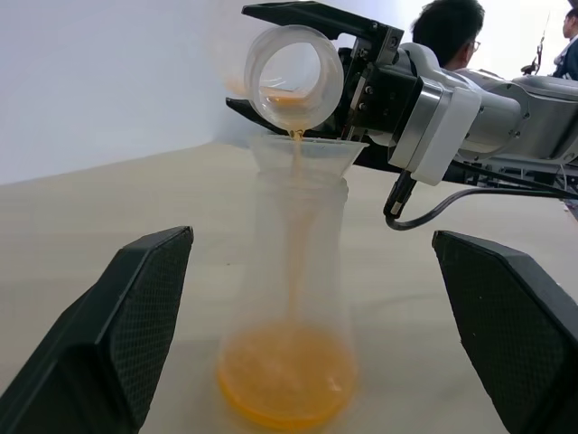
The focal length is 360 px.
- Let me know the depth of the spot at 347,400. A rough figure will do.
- Roughly 0.23 meters.
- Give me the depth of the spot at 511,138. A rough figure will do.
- The depth is 0.24 meters.
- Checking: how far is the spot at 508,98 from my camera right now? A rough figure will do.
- Maybe 0.23 meters.
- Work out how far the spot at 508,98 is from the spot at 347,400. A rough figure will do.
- approx 0.23 meters
